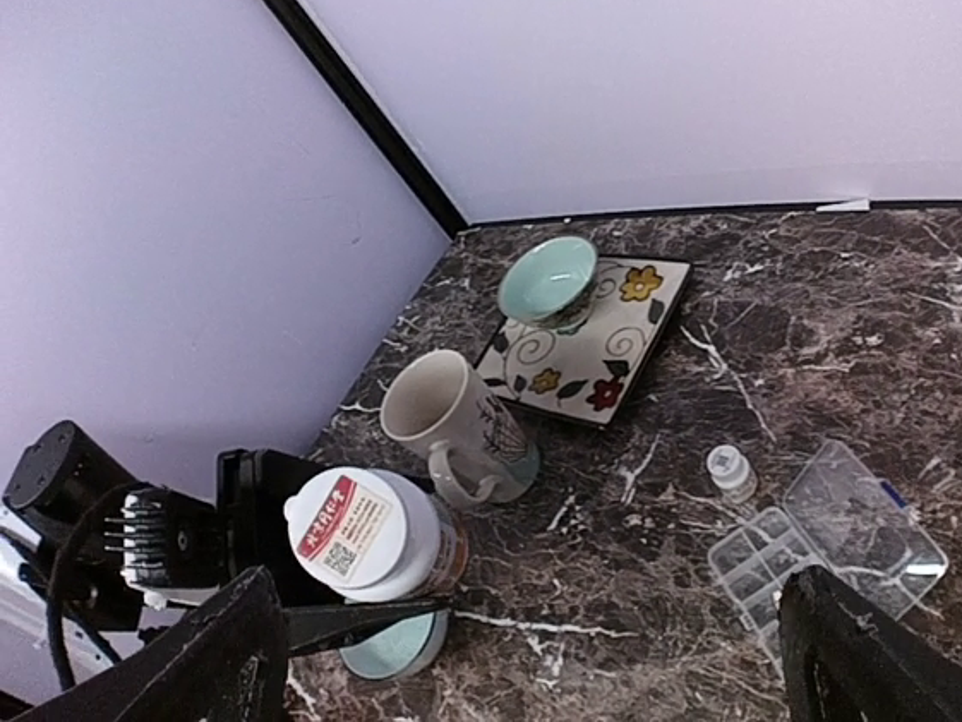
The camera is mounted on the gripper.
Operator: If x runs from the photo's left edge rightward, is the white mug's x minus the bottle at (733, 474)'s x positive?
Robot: No
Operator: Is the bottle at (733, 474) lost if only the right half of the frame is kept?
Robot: No
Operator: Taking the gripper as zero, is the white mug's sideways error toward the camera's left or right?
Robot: Left
